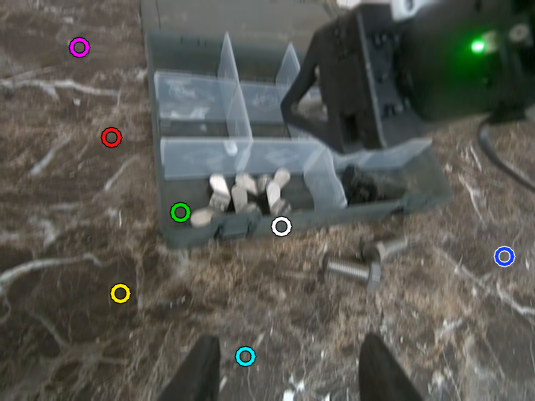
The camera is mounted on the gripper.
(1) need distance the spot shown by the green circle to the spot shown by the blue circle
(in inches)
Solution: I get 15 inches.
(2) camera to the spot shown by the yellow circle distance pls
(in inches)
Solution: 10 inches from the camera.
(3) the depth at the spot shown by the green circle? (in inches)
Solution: Looks like 11 inches.
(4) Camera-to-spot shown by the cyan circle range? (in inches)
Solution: About 10 inches from the camera.
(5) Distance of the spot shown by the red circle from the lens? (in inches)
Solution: About 11 inches.
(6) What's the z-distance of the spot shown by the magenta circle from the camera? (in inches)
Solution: Roughly 13 inches from the viewpoint.
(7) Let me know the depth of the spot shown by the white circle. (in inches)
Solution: 10 inches from the camera.
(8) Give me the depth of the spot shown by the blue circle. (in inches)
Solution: The spot shown by the blue circle sits about 15 inches away.
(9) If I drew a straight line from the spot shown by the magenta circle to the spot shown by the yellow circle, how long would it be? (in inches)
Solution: ~9 inches
